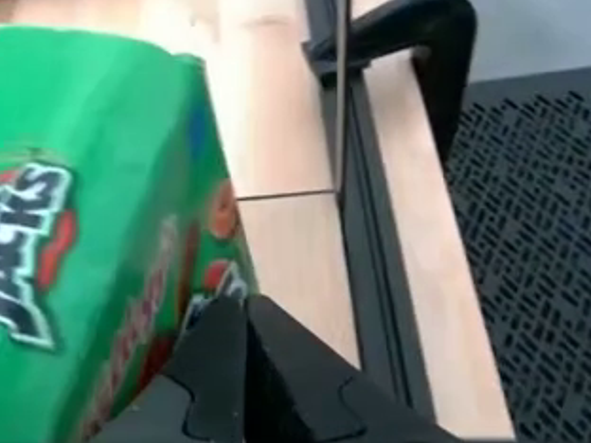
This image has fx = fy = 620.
**Question:** How far would I have to move to get from the point at (506, 415) to the point at (86, 349) in a straight line in millimeters? Tell me briefly.
**Answer:** Best guess: 177 millimeters.

**Question:** How far would I have to move to get from the point at (122, 286) to the point at (459, 144) in a straight line in millimeters? Tell me briefly.
**Answer:** Best guess: 583 millimeters.

**Question:** How far would I have to move to get from the point at (461, 31) to the point at (304, 283) in a straight line in millimeters? Tell me briefly.
**Answer:** Best guess: 168 millimeters.

**Question:** Give me the difference in range between the point at (459, 144) and the point at (35, 220), the first being farther. Answer in millimeters. Tell me briefly.
**Answer:** Looks like 551 millimeters.

**Question:** Is the point at (122, 286) in excess of 200 millimeters from the lens? Answer yes or no.
**Answer:** no

**Question:** Find the depth of the point at (461, 31). Answer in millimeters. Tell me briefly.
**Answer:** Roughly 306 millimeters from the viewpoint.

